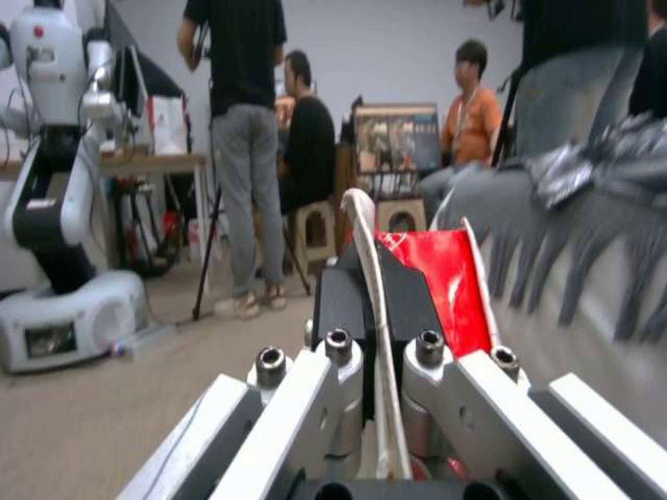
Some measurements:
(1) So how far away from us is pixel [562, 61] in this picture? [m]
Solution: 0.94 metres
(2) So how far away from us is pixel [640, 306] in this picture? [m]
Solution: 0.27 metres
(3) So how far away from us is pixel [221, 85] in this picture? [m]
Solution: 1.52 metres
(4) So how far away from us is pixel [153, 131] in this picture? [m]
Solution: 1.81 metres
